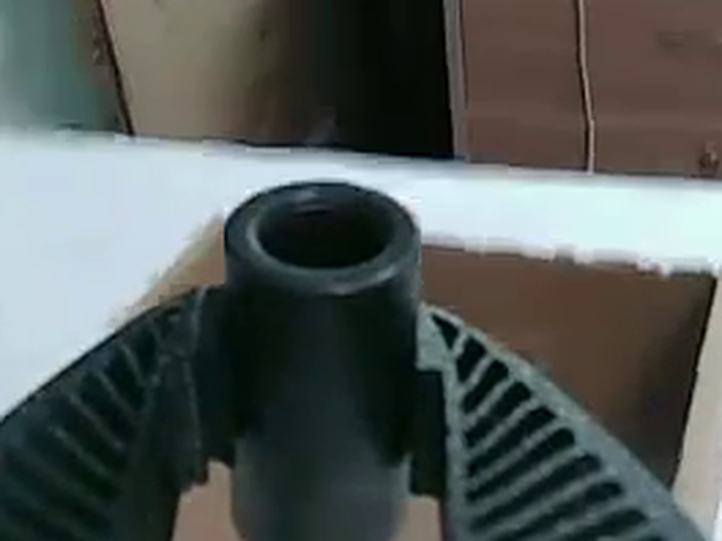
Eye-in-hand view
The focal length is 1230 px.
How much farther away does the surface at (359, 124) sit than the surface at (121, 241)? Report lengths in cm.
roughly 123.9 centimetres
How much farther away does the surface at (417, 132) sit than the surface at (564, 400)? Report lengths in cm.
roughly 182.5 centimetres
How much farther away does the surface at (162, 96) sit than the surface at (622, 506)? Report lengths in cm.
roughly 113.4 centimetres
The surface at (50, 178): less than 100 centimetres from camera? (yes/no)
yes
